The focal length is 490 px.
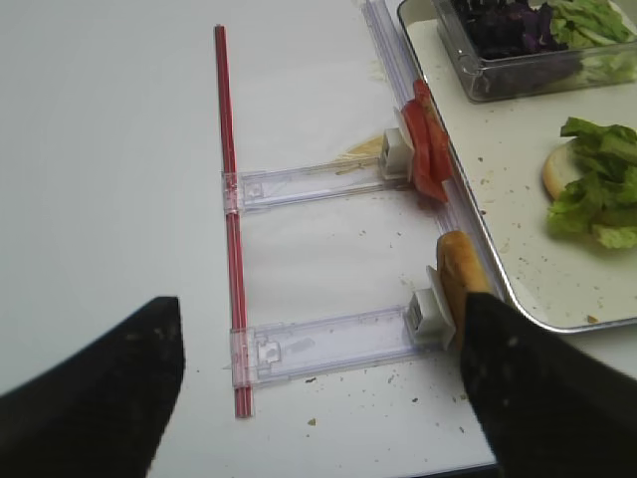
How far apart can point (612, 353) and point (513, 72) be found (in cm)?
23.8

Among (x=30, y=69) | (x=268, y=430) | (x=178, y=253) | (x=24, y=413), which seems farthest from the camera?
(x=30, y=69)

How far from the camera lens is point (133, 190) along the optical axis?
16.15 inches

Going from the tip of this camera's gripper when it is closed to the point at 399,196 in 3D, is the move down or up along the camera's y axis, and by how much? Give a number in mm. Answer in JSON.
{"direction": "up", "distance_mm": 43}

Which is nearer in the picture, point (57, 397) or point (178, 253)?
point (57, 397)

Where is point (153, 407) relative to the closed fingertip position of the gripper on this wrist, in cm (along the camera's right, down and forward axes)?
(-3.5, 1.2, -1.9)

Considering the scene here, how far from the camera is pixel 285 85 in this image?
0.476m

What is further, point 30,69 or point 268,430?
point 30,69

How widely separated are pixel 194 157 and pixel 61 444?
0.378 m

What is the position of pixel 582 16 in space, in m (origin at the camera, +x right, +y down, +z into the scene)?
(0.257, -0.194, 0.480)

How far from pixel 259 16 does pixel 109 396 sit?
20.37 inches

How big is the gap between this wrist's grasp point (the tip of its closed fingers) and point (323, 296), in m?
0.233

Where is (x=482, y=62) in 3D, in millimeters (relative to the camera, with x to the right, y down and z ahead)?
(136, -128, 410)

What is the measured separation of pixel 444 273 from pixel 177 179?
0.240 m

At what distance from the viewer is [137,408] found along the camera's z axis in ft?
0.309

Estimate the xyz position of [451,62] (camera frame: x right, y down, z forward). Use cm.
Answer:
(12.9, -15.0, 48.1)

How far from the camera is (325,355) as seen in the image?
1.079 feet

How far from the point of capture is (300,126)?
44.5 centimetres

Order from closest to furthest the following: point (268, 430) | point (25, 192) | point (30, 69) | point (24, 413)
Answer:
point (24, 413), point (268, 430), point (25, 192), point (30, 69)

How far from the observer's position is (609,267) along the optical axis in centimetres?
35.4

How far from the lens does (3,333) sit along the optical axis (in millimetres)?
347

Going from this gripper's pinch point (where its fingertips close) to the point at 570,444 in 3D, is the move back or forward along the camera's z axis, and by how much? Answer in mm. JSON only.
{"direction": "back", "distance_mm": 48}

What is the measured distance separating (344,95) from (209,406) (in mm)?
297

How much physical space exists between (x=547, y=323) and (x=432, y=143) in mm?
147

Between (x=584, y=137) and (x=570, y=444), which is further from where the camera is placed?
(x=584, y=137)

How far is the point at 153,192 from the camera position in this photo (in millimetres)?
409

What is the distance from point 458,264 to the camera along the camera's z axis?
0.273m
